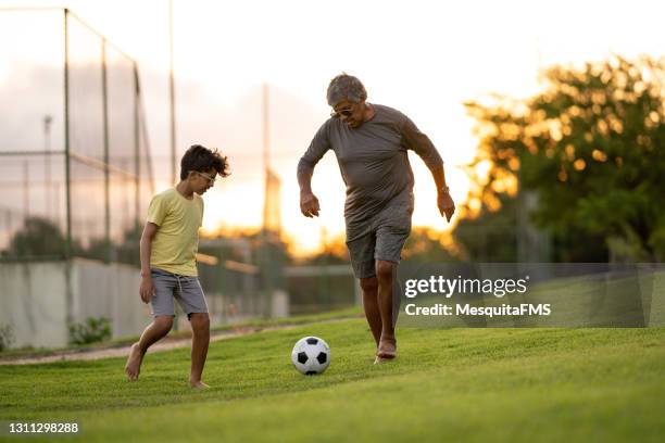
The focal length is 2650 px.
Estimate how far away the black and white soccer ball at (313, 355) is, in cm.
1782.8
